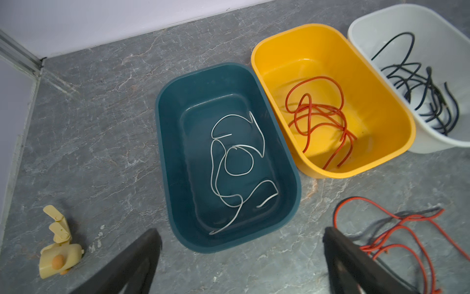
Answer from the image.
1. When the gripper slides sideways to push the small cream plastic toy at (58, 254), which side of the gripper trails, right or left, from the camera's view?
right
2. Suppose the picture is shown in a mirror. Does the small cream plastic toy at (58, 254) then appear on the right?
yes
